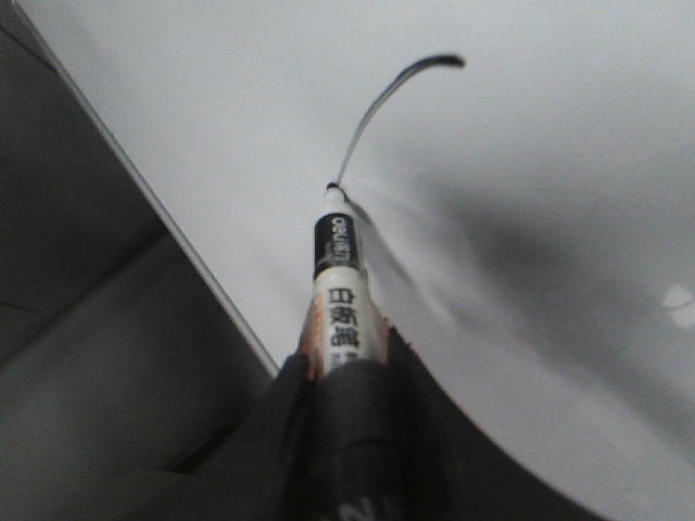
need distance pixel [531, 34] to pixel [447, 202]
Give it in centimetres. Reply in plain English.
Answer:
Roughly 5.3 centimeters.
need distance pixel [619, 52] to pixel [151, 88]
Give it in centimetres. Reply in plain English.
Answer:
Roughly 27.0 centimeters.
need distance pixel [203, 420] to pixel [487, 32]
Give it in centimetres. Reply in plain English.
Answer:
Roughly 105.9 centimeters.
